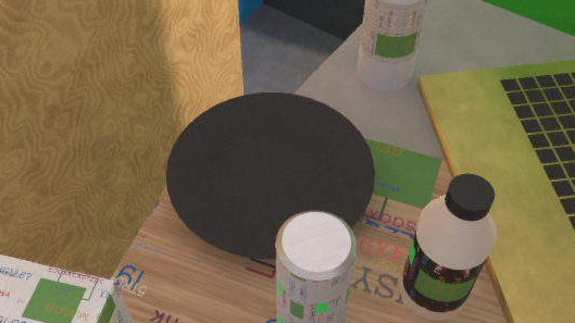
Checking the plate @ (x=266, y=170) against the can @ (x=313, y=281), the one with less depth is the can.
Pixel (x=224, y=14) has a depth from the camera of 107 cm.
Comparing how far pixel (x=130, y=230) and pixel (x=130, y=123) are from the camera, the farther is pixel (x=130, y=230).
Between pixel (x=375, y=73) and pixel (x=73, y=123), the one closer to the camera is pixel (x=375, y=73).
